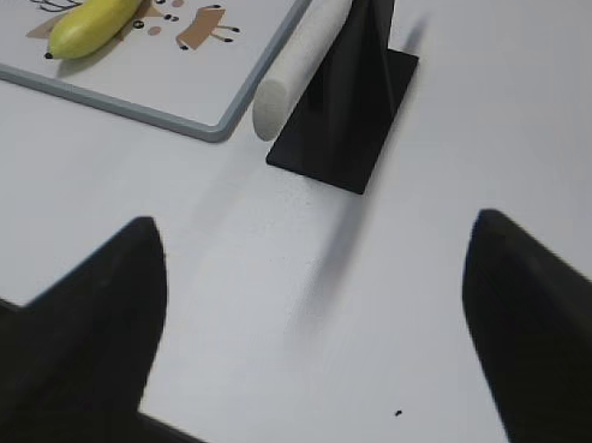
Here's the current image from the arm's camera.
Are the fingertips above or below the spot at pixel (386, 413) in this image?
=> In the image, the fingertips are above the spot at pixel (386, 413).
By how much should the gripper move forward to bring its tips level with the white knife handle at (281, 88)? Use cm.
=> Around 17.0 cm to go.
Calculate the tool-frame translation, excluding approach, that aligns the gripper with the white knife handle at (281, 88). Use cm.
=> To line the gripper up with the white knife handle at (281, 88) in its own frame, it should move 1.5 cm left and 2.2 cm down.
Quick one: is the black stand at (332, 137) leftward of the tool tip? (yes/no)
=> no
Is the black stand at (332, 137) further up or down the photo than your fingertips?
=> In the photo, the black stand at (332, 137) appears further up.
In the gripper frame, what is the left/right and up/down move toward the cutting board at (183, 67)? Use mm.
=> Aligning the claw with the cutting board at (183, 67) in the tool frame takes 108 mm left and 77 mm down.
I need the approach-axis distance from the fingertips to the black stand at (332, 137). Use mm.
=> 272 mm.
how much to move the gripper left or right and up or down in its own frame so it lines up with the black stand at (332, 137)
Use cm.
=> The alignment correction needed for the black stand at (332, 137) in gripper coordinates is 1.3 cm right and 9.5 cm down.
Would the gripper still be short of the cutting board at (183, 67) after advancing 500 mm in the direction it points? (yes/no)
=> no
